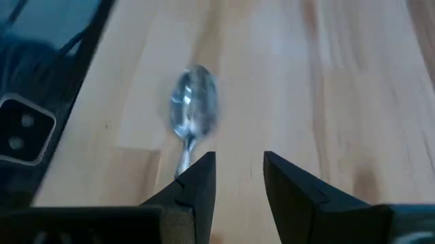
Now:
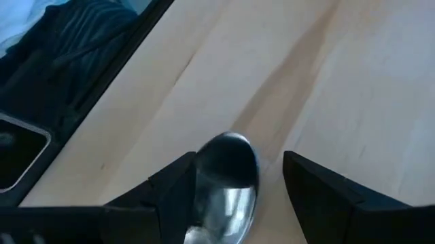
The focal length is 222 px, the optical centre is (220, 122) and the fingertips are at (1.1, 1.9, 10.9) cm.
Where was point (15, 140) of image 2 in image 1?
[35, 121]
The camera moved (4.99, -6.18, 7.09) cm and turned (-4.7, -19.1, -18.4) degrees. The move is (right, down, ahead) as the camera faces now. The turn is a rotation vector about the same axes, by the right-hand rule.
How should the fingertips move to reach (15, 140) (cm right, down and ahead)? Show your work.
Match in image 1: (35, 121)
Lens distortion: small
Corrected for the turn = (35, 121) rotated by (4.7, 19.1, 18.4) degrees = (144, 66)
Disparity in x = 144 - 15 = 129 px
Pixels from centre = 144 - 220 = -76 px
Depth = (focal length * move right - pixels from centre * move ahead) / disparity = (222 * 4.99 - (-76) * 7.09) / 129 = (1107.78 - (-538.84)) / 129 = 1646.62 / 129 = 12.8 cm
Right of the camera ~ -12.0 cm
Down from the camera ~ 1.0 cm
Offset = (right, down, depth) - fingertips = (-12.0, 1.0, 12.8) - (1.1, 1.9, 10.9) = (-13.1, -0.9, 1.9) cm
Between the fingers? no
